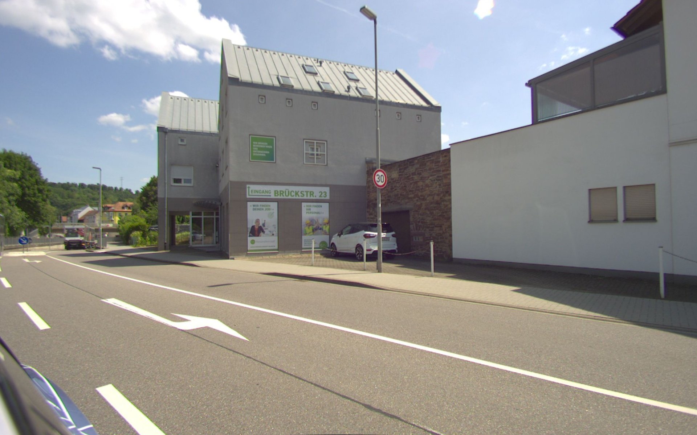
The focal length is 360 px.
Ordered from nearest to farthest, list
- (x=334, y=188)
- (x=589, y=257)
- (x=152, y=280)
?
(x=589, y=257) → (x=152, y=280) → (x=334, y=188)

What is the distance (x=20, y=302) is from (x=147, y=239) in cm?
3937

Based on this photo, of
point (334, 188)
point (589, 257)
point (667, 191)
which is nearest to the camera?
point (667, 191)

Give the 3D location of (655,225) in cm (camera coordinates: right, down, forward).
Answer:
(771, 22, 894)

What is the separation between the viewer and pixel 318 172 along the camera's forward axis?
19073mm

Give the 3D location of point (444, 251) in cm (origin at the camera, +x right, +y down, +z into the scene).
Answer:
(425, 143, 1512)

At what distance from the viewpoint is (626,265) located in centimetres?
939

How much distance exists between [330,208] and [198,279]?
9.22 meters

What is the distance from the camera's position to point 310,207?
18836 mm

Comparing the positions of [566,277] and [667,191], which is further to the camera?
[566,277]

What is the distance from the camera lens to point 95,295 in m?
8.30

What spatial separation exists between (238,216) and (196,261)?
2996mm

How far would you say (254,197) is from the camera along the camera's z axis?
58.3 feet

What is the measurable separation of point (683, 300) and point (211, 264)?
1531 centimetres

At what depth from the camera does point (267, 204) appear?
18.0 meters

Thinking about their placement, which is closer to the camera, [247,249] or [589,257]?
[589,257]

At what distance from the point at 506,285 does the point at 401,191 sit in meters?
8.97

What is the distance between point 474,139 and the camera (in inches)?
517

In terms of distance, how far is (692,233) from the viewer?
8.35 metres

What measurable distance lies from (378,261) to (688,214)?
979 centimetres

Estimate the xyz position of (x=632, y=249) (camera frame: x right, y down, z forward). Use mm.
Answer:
(7452, 822, 9308)

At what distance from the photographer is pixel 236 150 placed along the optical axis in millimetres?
17537

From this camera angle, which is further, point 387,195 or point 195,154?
point 195,154
